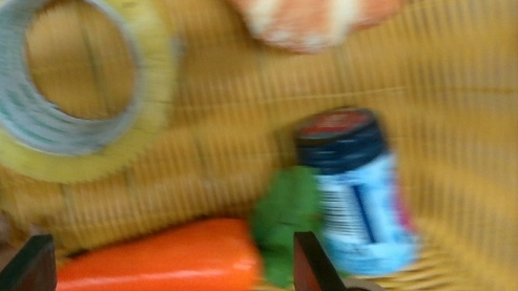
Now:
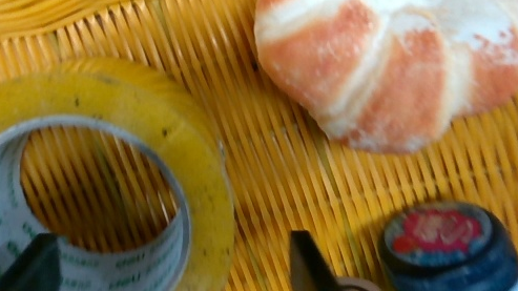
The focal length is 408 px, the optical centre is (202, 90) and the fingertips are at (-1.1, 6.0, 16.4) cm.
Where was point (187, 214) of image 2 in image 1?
[140, 70]
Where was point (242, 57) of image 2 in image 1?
out of view
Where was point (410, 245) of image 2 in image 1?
[312, 131]
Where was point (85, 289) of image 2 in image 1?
[62, 133]
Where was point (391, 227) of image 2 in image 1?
[303, 124]
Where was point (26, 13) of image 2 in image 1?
out of view
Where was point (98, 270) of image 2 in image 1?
[74, 126]
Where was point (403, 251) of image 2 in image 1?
[306, 136]
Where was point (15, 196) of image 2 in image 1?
[18, 61]
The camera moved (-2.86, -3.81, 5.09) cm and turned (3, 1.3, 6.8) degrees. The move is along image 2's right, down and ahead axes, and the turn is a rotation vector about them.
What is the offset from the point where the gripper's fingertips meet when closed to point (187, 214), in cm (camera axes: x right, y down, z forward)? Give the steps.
Same point in image 1: (140, 70)
Lens distortion: small
Corrected for the turn = (140, 70) rotated by (-3, -1.3, -6.8) degrees = (130, 99)
Shift in y = 99 - 214 = -115 px
Pixels from centre = 99 - 90 = 9 px
Depth = (focal length * move down - pixels from centre * move ahead) / shift = (408 * (-3.81) - 9 * 5.09) / (-115) = (-1554.48 - 45.81) / (-115) = -1600.29 / (-115) = 13.9 cm
Right of the camera = (x - centre x) * depth / focal length = (187 - 202) * 13.9 / 408 = -0.5 cm
Down from the camera = (y - centre y) * depth / focal length = (214 - 90) * 13.9 / 408 = 4.2 cm
Offset = (right, down, depth) - fingertips = (-0.5, 4.2, 13.9) - (-1.1, 6.0, 16.4) = (0.6, -1.8, -2.5) cm
Between the fingers? no
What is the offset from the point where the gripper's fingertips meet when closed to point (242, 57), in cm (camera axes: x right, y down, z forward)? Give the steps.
Same point in image 1: out of view, so can't triangulate
Depth ≈ 17.8 cm
Right of the camera = (x - centre x) * depth / focal length = (242 - 202) * 17.8 / 408 = 1.7 cm
Down from the camera = (y - centre y) * depth / focal length = (57 - 90) * 17.8 / 408 = -1.4 cm
Offset = (right, down, depth) - fingertips = (1.7, -1.4, 17.8) - (-1.1, 6.0, 16.4) = (2.8, -7.4, 1.4) cm
Between the fingers? no
